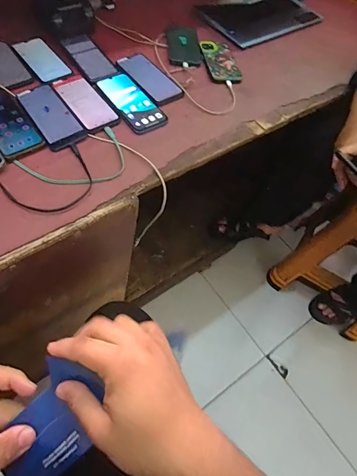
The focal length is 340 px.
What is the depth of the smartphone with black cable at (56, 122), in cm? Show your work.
Edge pixels: (34, 88), (72, 143)
Actual size parallel to the image plane: about 12.8 cm
Size in the image = sqrt((72 - 34)^2 + (143 - 88)^2) = 67 px
Distance = focal length * actual size / size in the image = 340 * 12.8 / 67 = 65.0 cm
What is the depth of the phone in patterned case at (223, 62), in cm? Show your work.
Edge pixels: (208, 40), (229, 84)
Actual size parallel to the image plane: about 11.4 cm
Size in the image = sqrt((229 - 208)^2 + (84 - 40)^2) = 49 px
Distance = focal length * actual size / size in the image = 340 * 11.4 / 49 = 79.1 cm
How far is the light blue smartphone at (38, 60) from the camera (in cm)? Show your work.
Edge pixels: (12, 45), (71, 73)
Actual size parallel to the image plane: about 14.7 cm
Size in the image = sqrt((71 - 12)^2 + (73 - 45)^2) = 65 px
Distance = focal length * actual size / size in the image = 340 * 14.7 / 65 = 76.9 cm
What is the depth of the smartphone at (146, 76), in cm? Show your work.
Edge pixels: (129, 56), (173, 101)
Actual size parallel to the image plane: about 13.7 cm
Size in the image = sqrt((173 - 129)^2 + (101 - 56)^2) = 63 px
Distance = focal length * actual size / size in the image = 340 * 13.7 / 63 = 73.9 cm
